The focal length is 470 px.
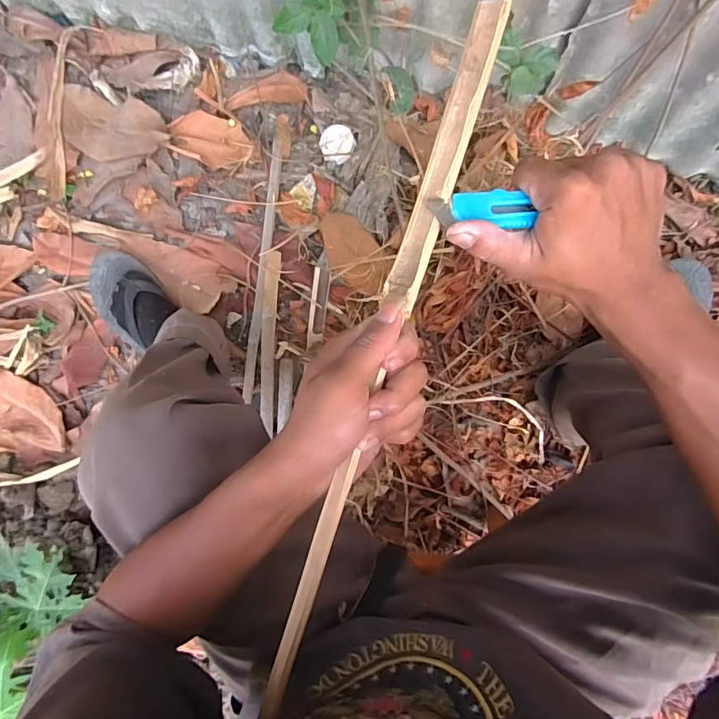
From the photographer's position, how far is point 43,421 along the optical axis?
0.797m

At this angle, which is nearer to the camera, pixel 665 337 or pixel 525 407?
pixel 665 337

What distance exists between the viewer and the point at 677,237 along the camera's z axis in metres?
0.776

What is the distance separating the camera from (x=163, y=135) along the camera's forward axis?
772 mm

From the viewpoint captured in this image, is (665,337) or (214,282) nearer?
(665,337)

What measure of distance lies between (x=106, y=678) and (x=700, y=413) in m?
0.395

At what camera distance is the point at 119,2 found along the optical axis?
772mm

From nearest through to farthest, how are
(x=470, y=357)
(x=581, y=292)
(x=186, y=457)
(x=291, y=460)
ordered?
(x=291, y=460), (x=581, y=292), (x=186, y=457), (x=470, y=357)

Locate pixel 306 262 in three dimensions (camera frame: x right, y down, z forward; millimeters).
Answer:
(-88, -158, 773)

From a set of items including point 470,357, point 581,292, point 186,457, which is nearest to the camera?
point 581,292

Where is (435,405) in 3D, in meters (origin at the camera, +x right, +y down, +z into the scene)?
(0.122, 0.074, 0.750)

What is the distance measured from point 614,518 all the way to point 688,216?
23.38 inches

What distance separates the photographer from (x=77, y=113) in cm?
82.0

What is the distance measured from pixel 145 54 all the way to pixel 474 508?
0.942 metres

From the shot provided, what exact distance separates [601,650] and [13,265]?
40.18 inches

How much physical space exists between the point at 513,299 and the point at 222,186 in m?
0.517

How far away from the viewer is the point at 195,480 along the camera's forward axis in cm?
37.7

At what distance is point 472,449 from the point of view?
2.571 feet

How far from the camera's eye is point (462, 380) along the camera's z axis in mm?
762

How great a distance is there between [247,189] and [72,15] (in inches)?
17.44

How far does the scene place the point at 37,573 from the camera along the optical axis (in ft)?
1.817

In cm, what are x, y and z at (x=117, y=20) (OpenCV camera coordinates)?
(-41.0, -57.2, 81.1)

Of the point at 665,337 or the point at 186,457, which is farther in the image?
the point at 186,457
